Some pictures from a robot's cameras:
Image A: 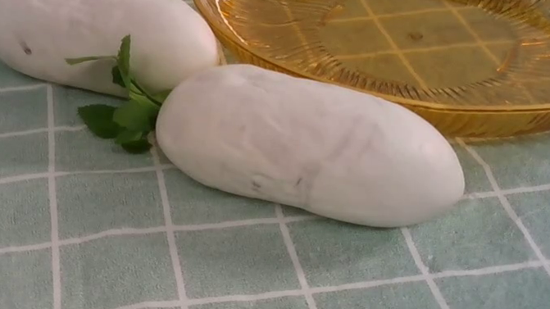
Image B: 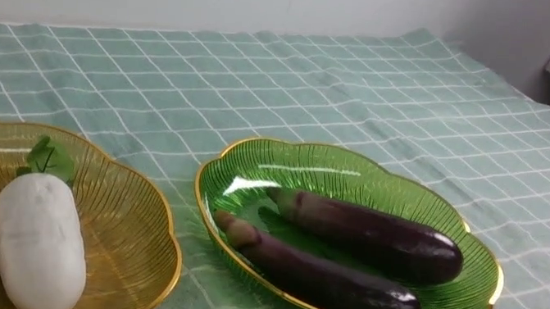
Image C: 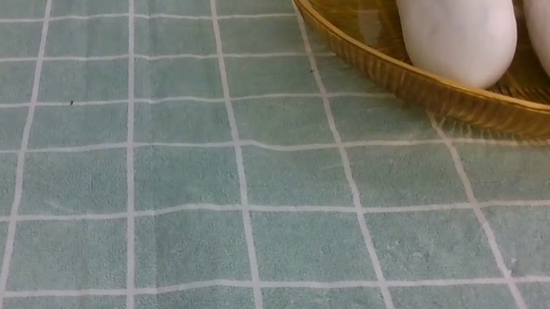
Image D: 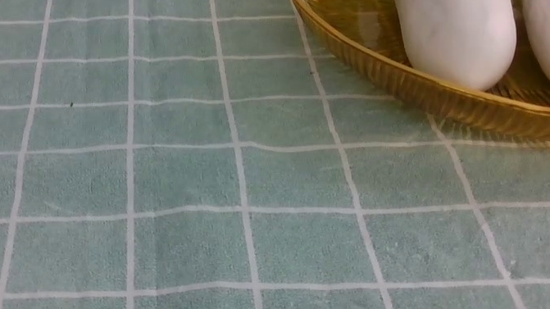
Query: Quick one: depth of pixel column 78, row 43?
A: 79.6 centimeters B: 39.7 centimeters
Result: B
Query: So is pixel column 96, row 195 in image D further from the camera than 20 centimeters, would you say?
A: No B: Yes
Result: B
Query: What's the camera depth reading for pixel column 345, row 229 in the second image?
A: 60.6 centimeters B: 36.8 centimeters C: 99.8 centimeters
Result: A
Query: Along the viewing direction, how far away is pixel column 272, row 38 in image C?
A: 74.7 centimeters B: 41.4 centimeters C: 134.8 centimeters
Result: B
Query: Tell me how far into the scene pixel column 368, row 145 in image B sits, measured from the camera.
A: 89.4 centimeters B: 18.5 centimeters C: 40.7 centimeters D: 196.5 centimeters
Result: A
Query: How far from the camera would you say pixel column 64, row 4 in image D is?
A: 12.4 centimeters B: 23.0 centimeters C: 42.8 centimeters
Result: C
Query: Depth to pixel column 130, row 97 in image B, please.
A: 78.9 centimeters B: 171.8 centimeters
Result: A
